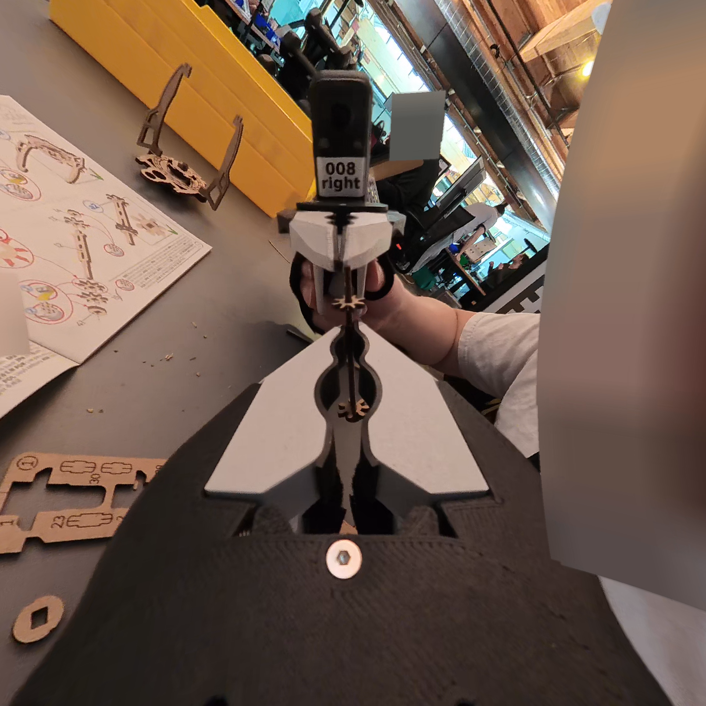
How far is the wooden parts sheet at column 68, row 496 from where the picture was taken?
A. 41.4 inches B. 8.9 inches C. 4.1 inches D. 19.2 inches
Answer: C. 4.1 inches
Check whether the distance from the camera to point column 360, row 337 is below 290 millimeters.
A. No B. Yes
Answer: B. Yes
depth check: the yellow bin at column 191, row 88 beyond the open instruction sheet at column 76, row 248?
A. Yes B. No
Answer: A. Yes
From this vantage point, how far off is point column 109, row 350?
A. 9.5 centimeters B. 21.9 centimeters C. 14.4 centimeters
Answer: C. 14.4 centimeters
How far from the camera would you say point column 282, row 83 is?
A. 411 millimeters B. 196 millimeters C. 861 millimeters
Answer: C. 861 millimeters
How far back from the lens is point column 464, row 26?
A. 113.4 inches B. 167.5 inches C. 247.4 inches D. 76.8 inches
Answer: B. 167.5 inches
